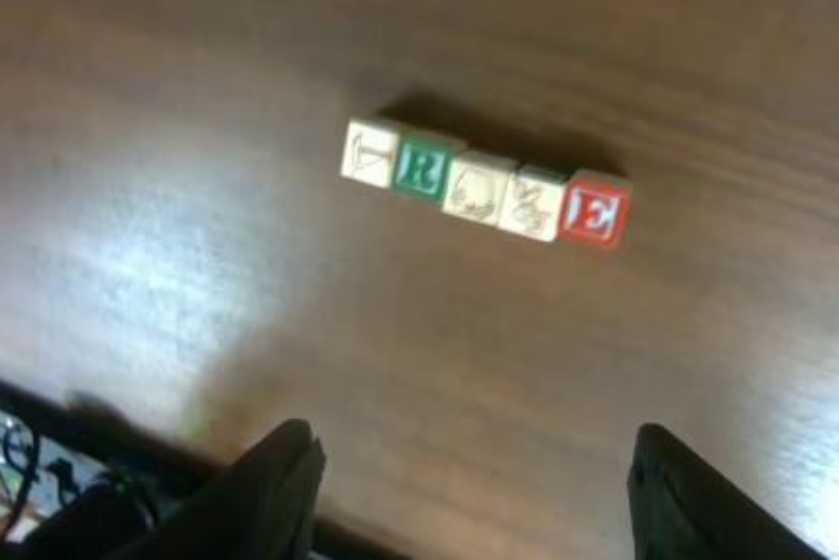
After a 180-degree roll of the camera about its lens axis, is the green block at (425, 154) pictured to the right or left of the red-marked block at (600, 193)?
Options: left | right
right

Picture this frame reflected across its horizontal center line. On which side of the red-marked block at (600, 193), left or right, does the green block at (425, 154) land?
Options: right | left
left

